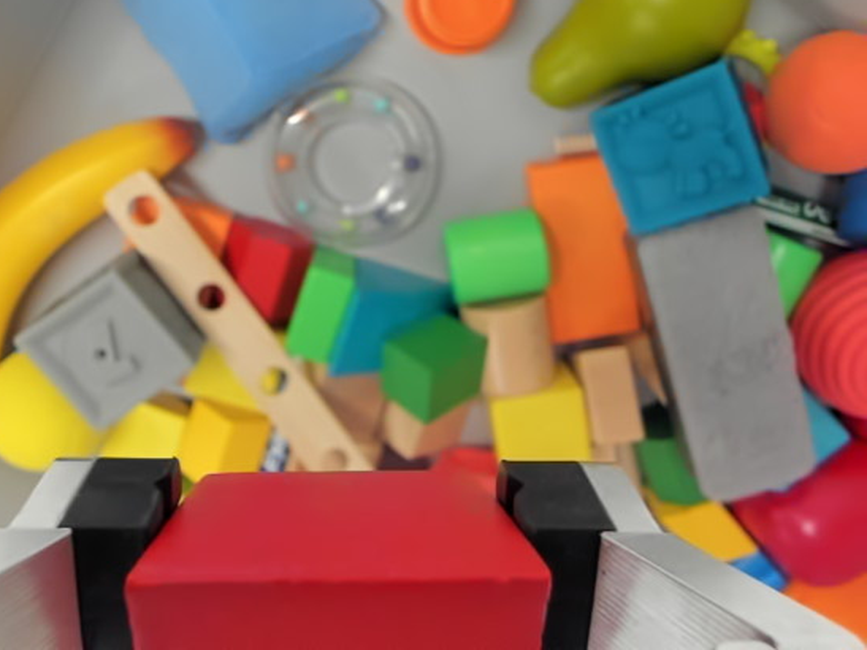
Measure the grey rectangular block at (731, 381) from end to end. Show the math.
Real span ≈ 12.7 cm
Opposite edges: (694, 222), (757, 491)
Span in the image = √((757 - 694)² + (491 - 222)²) = 276 px
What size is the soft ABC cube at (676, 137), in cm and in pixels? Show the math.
Real span ≈ 5.4 cm
Opposite edges: (657, 87), (706, 213)
Span in the image = √((706 - 657)² + (213 - 87)²) = 135 px
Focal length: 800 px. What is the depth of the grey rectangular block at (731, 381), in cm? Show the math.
Depth = focal length × real span / span in the image = 800 × 12.7 / 276 = 36.8 cm
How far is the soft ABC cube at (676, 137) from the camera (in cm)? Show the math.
Depth = focal length × real span / span in the image = 800 × 5.4 / 135 = 32.0 cm
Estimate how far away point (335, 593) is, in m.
0.089
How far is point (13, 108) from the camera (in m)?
0.377
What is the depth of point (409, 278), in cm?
40.3
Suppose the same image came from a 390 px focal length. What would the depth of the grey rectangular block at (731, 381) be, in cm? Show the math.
Depth = focal length × real span / span in the image = 390 × 12.7 / 276 = 17.9 cm
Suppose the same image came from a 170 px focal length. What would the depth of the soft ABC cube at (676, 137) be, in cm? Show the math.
Depth = focal length × real span / span in the image = 170 × 5.4 / 135 = 6.8 cm
